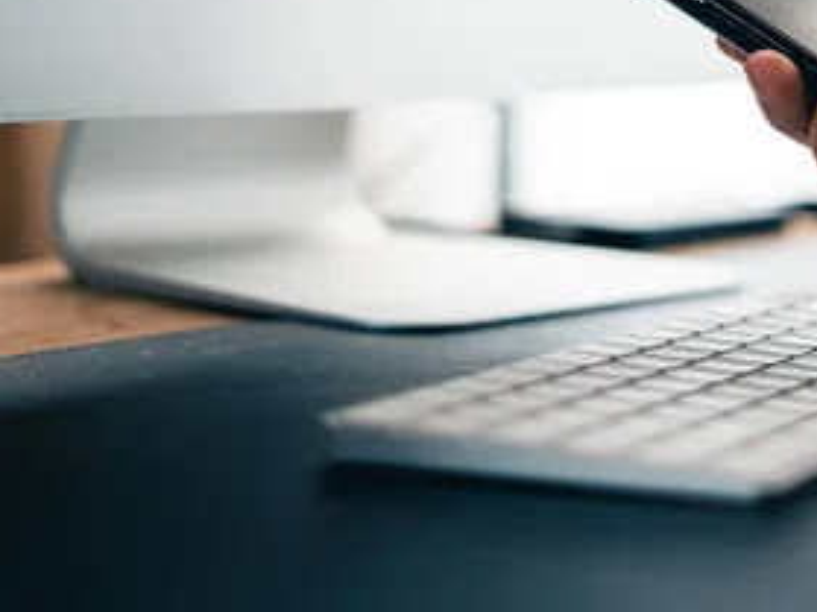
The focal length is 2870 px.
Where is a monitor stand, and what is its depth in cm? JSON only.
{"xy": [308, 232], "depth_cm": 104.6}
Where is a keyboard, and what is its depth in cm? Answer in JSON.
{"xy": [730, 390], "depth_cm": 75.6}
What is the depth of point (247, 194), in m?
1.02
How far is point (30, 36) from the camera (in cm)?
84.5
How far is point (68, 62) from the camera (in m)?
0.86
